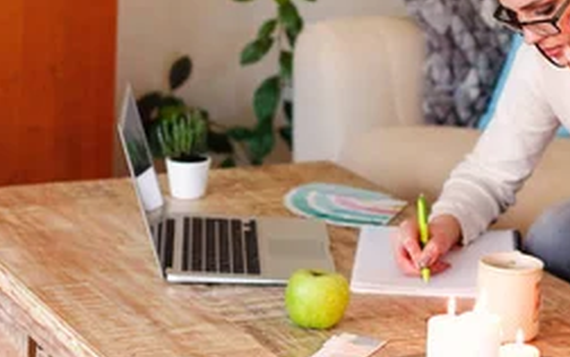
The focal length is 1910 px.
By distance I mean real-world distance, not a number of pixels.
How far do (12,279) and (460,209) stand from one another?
24.9 inches

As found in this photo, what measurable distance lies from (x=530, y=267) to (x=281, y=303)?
316 mm

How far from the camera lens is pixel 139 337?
2.20 metres

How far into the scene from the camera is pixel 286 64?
392 cm

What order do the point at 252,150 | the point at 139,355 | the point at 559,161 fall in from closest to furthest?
the point at 139,355
the point at 559,161
the point at 252,150

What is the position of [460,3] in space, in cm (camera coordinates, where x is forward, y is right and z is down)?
(363, 33, -33)

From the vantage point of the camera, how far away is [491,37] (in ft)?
11.8

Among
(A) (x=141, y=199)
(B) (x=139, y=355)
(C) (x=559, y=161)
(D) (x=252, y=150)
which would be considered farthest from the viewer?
(D) (x=252, y=150)

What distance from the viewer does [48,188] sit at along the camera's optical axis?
2833 mm

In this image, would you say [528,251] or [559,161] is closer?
[528,251]

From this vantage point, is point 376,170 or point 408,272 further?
point 376,170

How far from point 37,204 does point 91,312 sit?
1.63 ft

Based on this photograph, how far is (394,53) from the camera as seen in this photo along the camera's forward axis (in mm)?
3595

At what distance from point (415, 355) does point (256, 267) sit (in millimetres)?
368

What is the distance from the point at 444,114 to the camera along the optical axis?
3612 millimetres

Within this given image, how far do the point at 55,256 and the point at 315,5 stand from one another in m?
1.75

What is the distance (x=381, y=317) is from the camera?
2298 mm

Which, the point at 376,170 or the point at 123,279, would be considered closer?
the point at 123,279

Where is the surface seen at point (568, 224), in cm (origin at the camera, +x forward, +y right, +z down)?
(272, 40, 7)

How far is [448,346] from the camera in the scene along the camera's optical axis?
6.41ft

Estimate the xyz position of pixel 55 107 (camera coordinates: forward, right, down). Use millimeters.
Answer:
(3460, -418, -130)

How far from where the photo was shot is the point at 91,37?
345 centimetres

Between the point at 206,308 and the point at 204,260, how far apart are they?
0.52 ft
